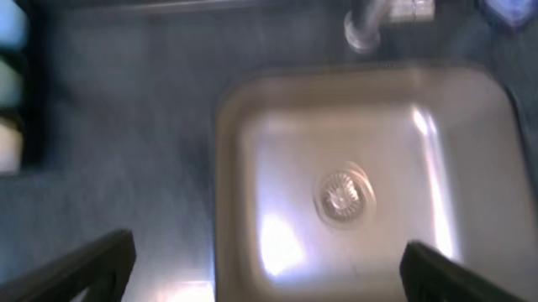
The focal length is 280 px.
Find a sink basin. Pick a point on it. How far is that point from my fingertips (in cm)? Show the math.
Where the fingertips would meet: pixel (268, 251), depth ≈ 9.7 cm
Sink basin: pixel (371, 160), depth ≈ 38.1 cm
Ahead = object depth - fingertip depth = 38.1 - 9.7 = 28.4 cm
Right of the fingertips ≈ 14.3 cm
Down from the fingertips ≈ -2.5 cm
Distance = √(ahead² + right² + down²) = √(28.4² + 14.3² + (-2.5)²) = 31.9 cm
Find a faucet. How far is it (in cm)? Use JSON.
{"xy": [363, 16], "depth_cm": 36.0}
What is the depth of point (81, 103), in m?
0.393
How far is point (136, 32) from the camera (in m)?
0.406
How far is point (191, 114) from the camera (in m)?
0.388
